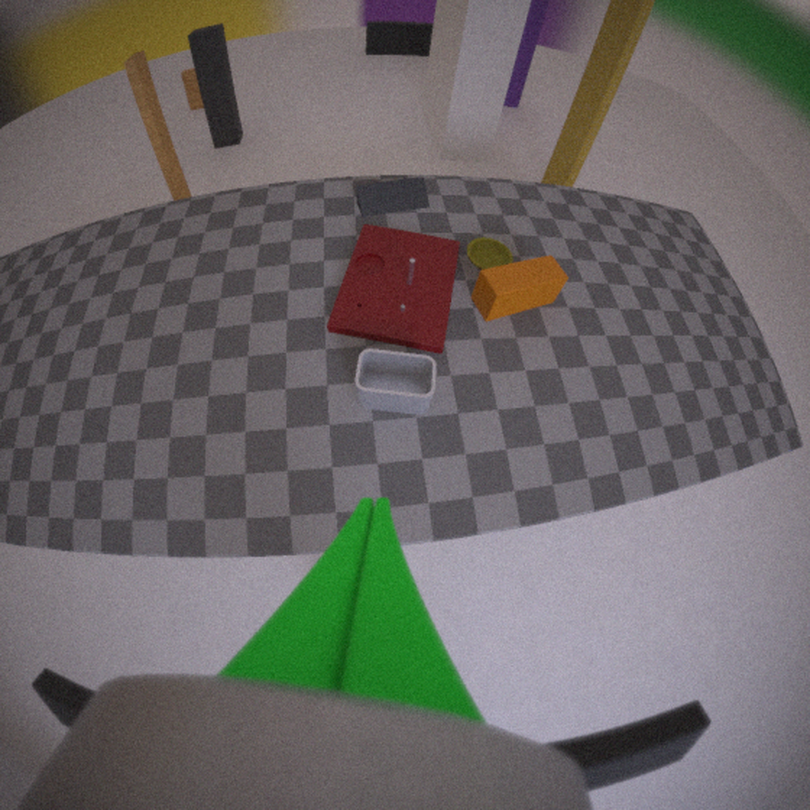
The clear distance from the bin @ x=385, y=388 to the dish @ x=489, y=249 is 7 in.
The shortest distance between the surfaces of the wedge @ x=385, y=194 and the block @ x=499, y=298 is 7 in.
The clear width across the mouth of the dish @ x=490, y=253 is 2 in.
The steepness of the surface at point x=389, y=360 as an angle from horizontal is 89 deg.
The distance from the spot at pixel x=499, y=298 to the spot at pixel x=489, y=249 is 5 in.
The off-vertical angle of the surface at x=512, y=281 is 89 deg.
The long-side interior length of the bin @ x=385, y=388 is 3 in.
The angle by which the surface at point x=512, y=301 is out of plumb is 0 deg.
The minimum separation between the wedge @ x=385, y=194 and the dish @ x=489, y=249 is 4 in.
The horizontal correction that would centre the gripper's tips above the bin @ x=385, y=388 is 7 in.
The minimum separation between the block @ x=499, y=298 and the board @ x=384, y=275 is 1 in.
